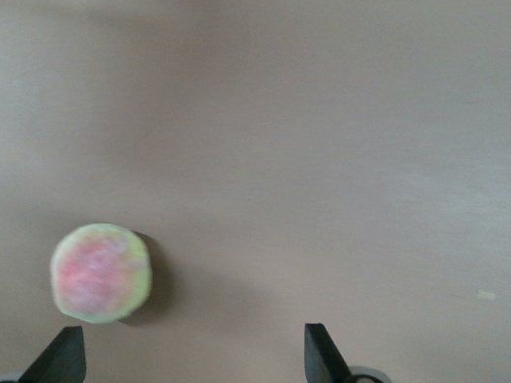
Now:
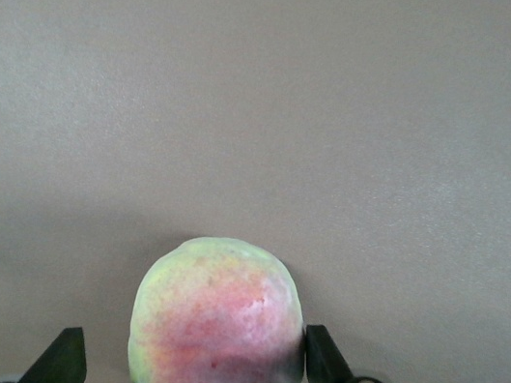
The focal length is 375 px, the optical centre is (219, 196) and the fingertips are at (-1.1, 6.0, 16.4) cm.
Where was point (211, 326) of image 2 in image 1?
[76, 263]
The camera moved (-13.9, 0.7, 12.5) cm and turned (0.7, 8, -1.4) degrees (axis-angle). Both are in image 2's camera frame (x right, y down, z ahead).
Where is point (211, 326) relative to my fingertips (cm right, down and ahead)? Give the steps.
Same point in image 1: (76, 263)
Lens distortion: small
Corrected for the turn = (76, 263) rotated by (-0.7, -8, 1.4) degrees = (10, 268)
Disparity in x = 10 − 211 = -201 px
Pixels from centre = 10 − 219 = -209 px
Depth = (focal length × move right − pixels from centre × move ahead) / disparity = (375 × (-13.9) − (-209) × 12.5) / (-201) = (-5212.5 − (-2612.5)) / (-201) = -2600 / (-201) = 12.9 cm
Right of the camera = (x − centre x) × depth / focal length = (211 − 219) × 12.9 / 375 = -0.3 cm
Down from the camera = (y − centre y) × depth / focal length = (326 − 196) × 12.9 / 375 = 4.5 cm
From the fingertips = (right, down, depth) − fingertips = (-0.3, 4.5, 12.9) − (-1.1, 6.0, 16.4) = (0.8, -1.5, -3.5) cm
Would closing now pinch that exact spot? no
